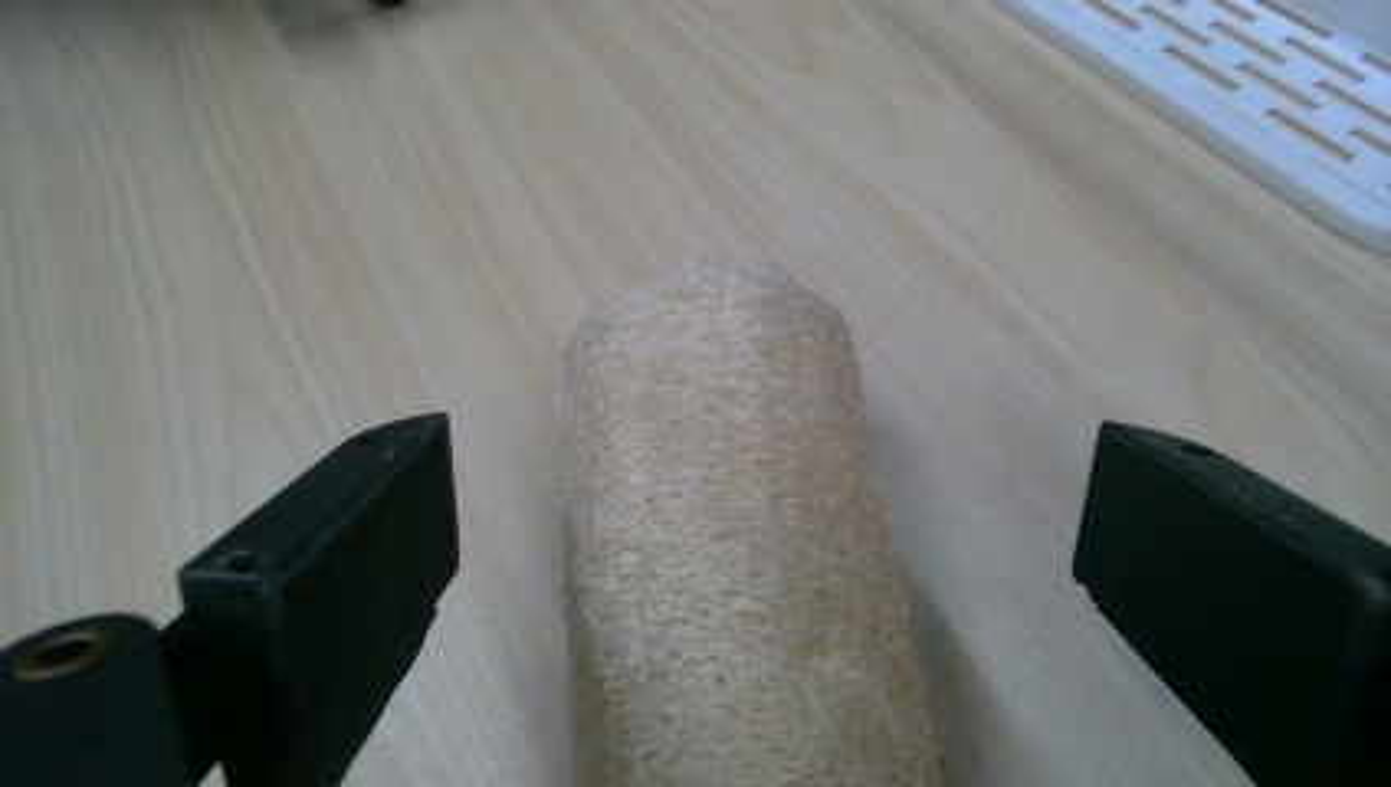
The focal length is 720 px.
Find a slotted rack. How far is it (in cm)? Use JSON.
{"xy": [1261, 77], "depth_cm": 18.6}
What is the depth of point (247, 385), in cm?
16.1
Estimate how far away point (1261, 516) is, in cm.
6.6
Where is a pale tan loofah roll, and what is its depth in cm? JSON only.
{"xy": [749, 680], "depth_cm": 8.1}
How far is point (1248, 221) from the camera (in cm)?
16.5
